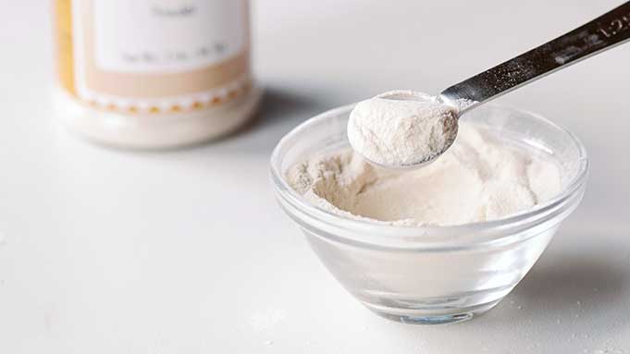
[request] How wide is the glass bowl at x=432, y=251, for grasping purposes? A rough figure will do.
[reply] 51 millimeters
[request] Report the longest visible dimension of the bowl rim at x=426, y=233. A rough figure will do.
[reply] 57 millimeters
